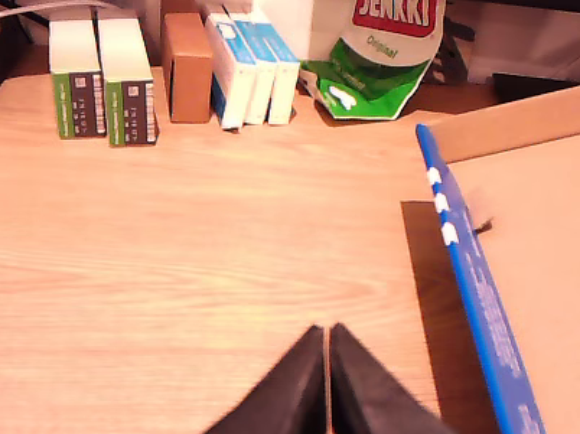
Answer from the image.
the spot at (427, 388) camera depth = 30.1cm
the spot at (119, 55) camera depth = 46.8cm
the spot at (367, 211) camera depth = 42.1cm
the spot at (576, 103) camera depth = 35.9cm
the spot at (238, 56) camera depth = 48.6cm
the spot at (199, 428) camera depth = 27.3cm
